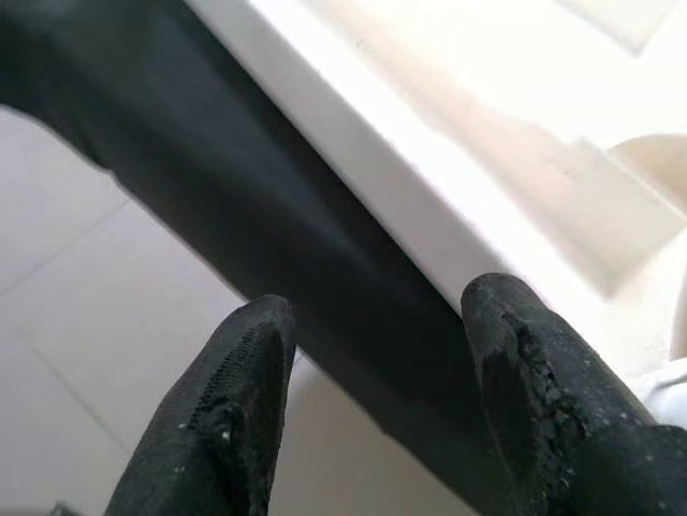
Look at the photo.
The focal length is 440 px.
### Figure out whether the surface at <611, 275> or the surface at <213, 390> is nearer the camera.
The surface at <213, 390>

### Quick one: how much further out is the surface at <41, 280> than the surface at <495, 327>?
83.1 cm

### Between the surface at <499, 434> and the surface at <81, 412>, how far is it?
93.8 cm

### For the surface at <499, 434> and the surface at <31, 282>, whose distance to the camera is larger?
The surface at <31, 282>

